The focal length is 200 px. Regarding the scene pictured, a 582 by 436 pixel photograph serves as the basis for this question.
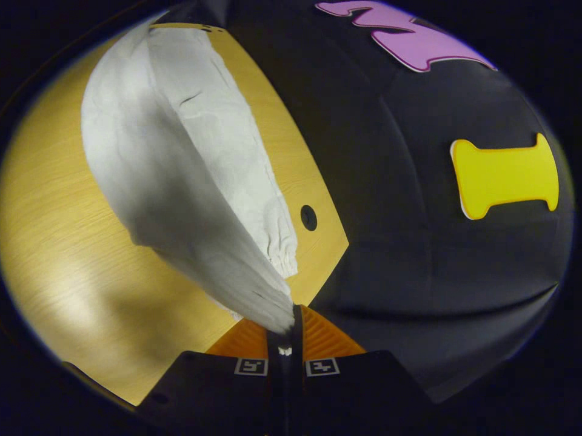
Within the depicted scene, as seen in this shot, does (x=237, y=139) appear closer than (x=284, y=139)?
Yes

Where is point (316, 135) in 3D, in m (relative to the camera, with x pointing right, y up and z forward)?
(0.061, 0.218, 0.411)

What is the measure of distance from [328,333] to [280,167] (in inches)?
12.59

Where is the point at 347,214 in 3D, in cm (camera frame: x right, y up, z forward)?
(14.3, 1.0, 48.0)

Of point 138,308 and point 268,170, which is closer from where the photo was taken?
point 138,308

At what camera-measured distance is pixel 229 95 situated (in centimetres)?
27.5

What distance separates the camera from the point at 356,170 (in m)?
0.393

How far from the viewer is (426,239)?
0.357m

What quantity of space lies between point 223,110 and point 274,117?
0.144m

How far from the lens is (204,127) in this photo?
22.4 centimetres

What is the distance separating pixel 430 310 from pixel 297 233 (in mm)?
420

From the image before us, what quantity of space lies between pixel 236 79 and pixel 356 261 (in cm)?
59.8

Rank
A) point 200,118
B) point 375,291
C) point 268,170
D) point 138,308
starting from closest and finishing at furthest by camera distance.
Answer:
point 138,308, point 200,118, point 268,170, point 375,291

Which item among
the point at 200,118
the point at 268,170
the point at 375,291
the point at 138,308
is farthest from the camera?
the point at 375,291

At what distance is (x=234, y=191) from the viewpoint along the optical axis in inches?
9.70

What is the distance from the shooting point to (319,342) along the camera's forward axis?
0.259 feet

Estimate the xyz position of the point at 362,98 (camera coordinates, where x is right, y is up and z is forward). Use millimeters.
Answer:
(139, 261, 287)

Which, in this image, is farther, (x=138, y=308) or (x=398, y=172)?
(x=398, y=172)

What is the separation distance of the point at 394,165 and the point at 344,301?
0.396 metres

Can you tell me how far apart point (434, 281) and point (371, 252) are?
21.2 centimetres

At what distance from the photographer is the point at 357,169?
390 millimetres

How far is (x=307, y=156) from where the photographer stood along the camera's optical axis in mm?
435

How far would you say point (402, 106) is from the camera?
0.248 m
